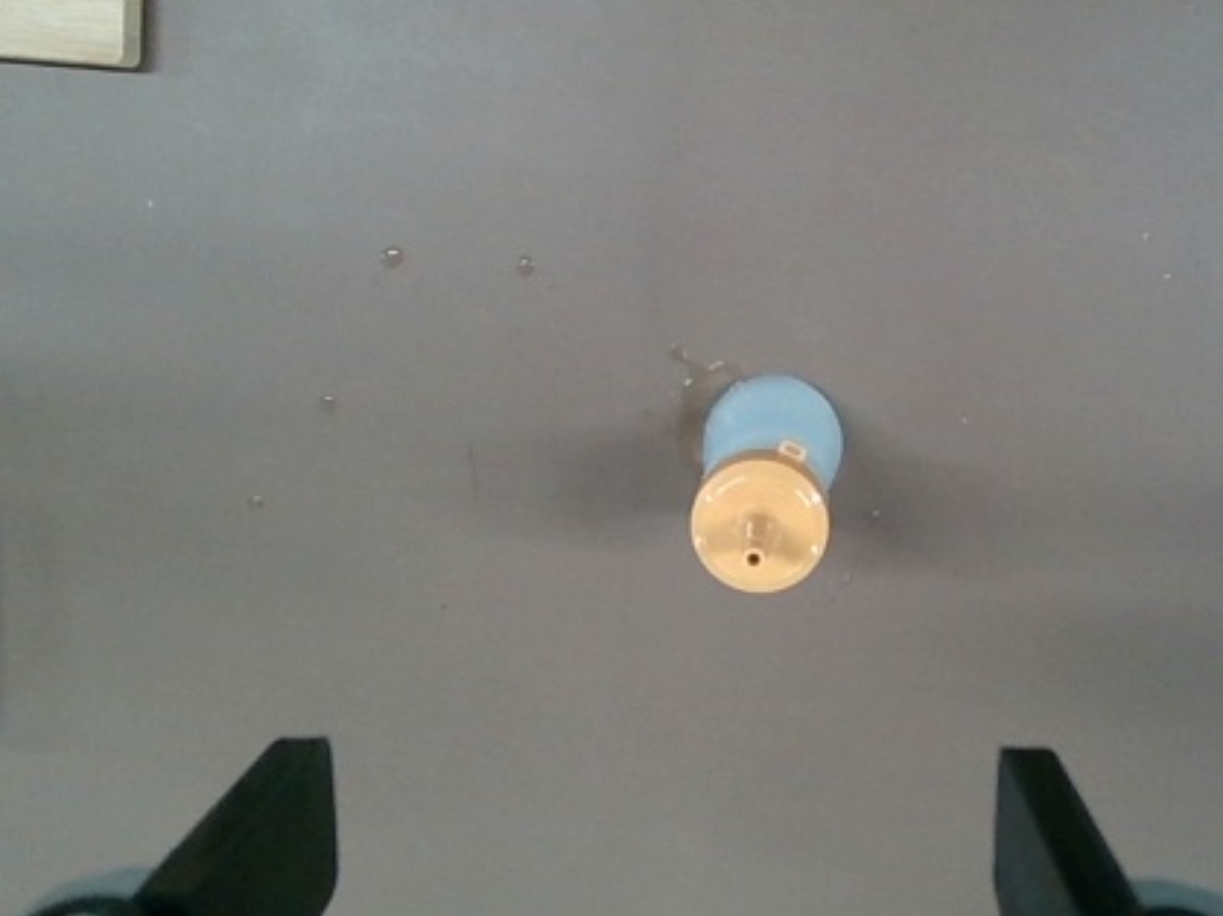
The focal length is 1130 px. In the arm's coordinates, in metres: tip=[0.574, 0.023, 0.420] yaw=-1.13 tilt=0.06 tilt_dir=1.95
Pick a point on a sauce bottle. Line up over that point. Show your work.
Sauce bottle: pixel (766, 491)
Where the gripper would land: (768, 397)
Offset right in the picture ≈ 0.004 m
Offset up in the picture ≈ -0.020 m
Picture right, in the arm's axes = (cos(yaw), sin(yaw)) = (cos(-1.13), sin(-1.13)) = (0.427, -0.904)
Picture up, in the arm's axes = (-sin(yaw), cos(yaw)) = (0.904, 0.427)
Move = offset right × picture right + offset up × picture up = 0.004 × (0.427, -0.904) + (-0.020) × (0.904, 0.427) = (-0.016, -0.012) m
Goal = tip + move = (0.574, 0.023) + (-0.016, -0.012) = (0.558, 0.011) m
Length of the move = √((-0.016)² + (-0.012)²) = 0.02000 m
Lined up to begin with (within 0.02 m)? 0.02000 ≥ 0.02, so no
